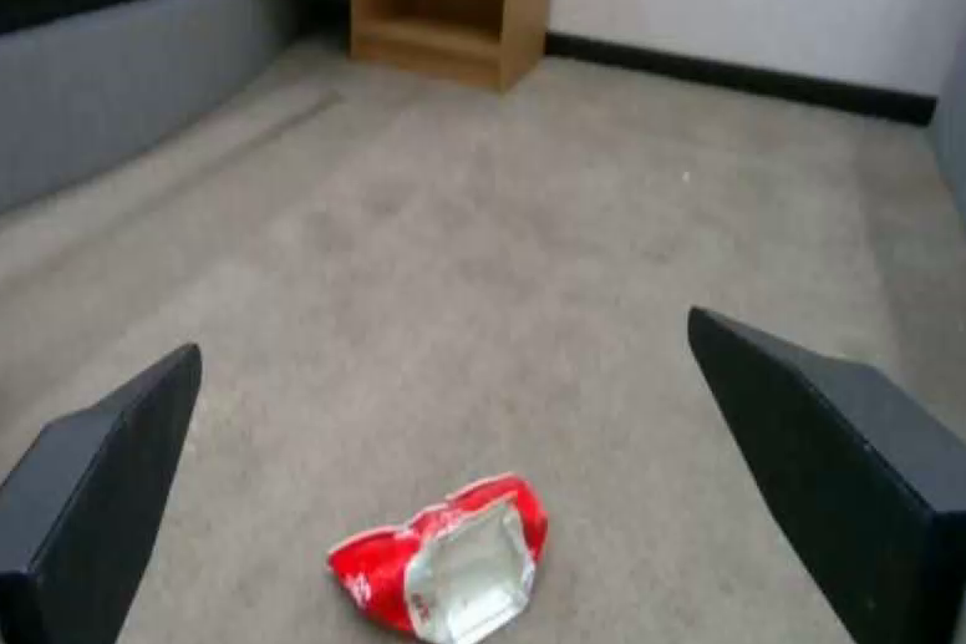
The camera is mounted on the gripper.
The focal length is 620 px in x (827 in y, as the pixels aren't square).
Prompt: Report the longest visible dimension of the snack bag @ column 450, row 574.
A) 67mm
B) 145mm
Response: B) 145mm

